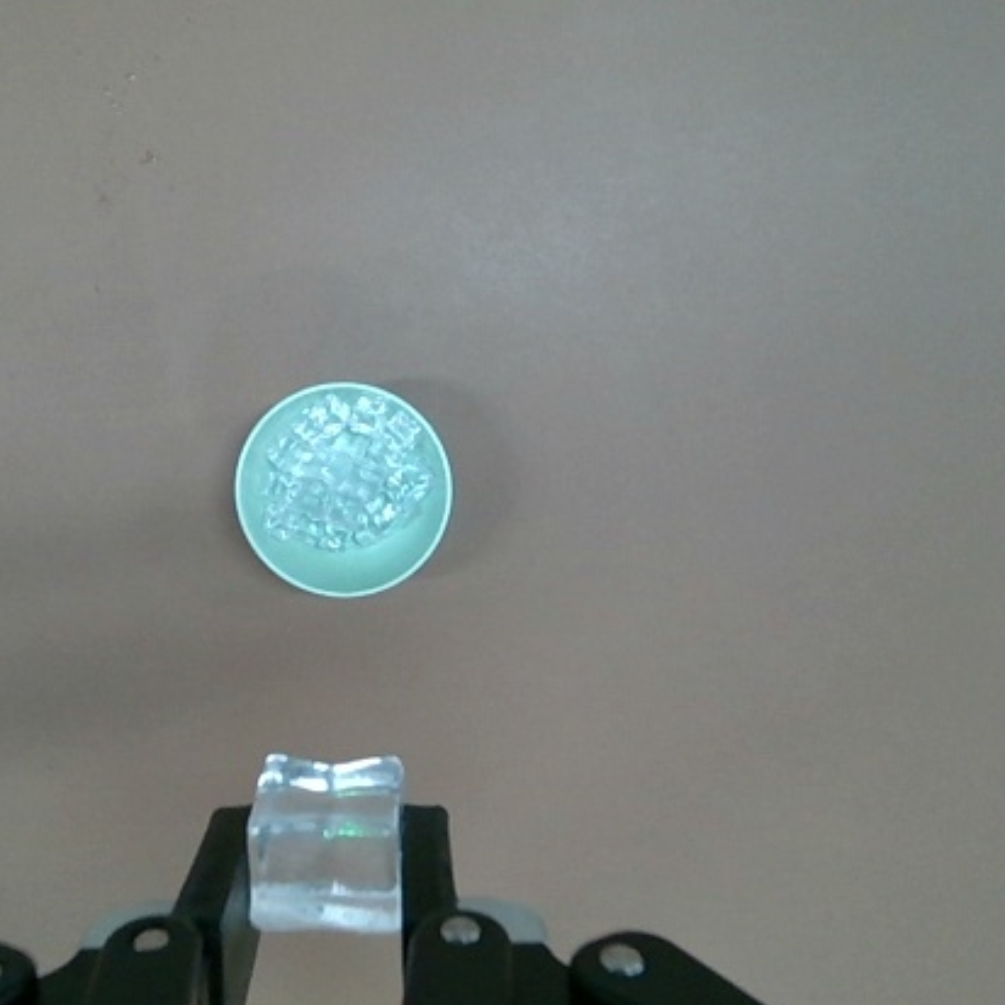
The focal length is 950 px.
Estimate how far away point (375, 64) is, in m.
0.588
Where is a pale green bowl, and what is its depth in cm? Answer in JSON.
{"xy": [371, 570], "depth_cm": 60.4}
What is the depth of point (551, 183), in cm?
59.9
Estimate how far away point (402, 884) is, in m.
0.131
